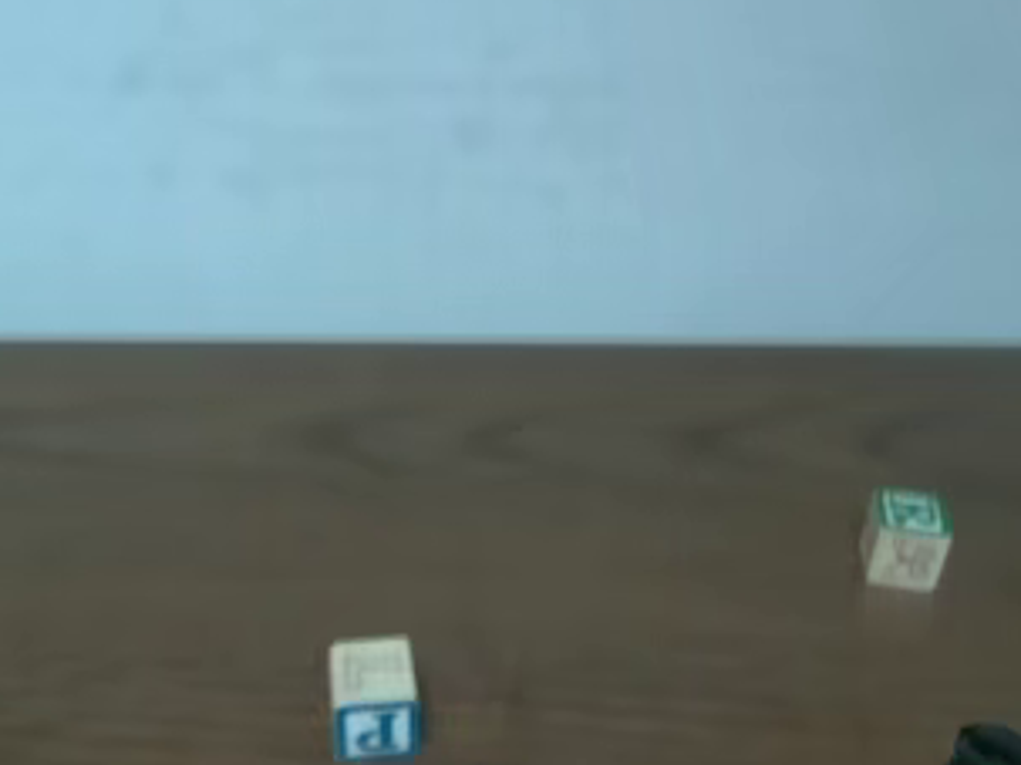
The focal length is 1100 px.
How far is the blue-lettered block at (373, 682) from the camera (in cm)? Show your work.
Real span: about 4.2 cm
Opposite edges: (370, 638), (379, 756)
Span in the image = sqrt((379 - 370)^2 + (756 - 638)^2) = 118 px
Depth = focal length * real span / span in the image = 1100 * 4.2 / 118 = 39.2 cm
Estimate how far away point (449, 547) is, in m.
0.499
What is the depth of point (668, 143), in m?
0.624
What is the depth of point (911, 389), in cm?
61.9
